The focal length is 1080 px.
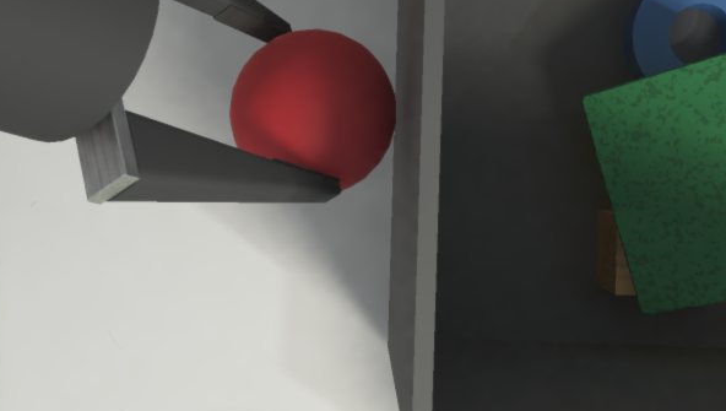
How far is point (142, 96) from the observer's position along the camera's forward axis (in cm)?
55.7

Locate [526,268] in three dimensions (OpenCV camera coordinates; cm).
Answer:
(8.4, 3.2, 56.0)

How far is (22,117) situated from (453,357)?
27.0 centimetres

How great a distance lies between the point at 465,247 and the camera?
0.56m

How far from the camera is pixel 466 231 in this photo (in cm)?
55.9

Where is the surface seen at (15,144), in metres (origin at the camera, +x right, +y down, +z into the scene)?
(-0.183, -0.032, 0.557)

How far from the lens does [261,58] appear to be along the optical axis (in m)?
0.41

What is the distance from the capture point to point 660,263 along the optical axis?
0.51 m

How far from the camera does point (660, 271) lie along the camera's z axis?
0.51m

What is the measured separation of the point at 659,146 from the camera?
1.640 feet

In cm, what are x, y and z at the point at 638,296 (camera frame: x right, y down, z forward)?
(12.9, 4.2, 51.3)

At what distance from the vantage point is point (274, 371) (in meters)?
0.56

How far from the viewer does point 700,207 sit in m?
0.49
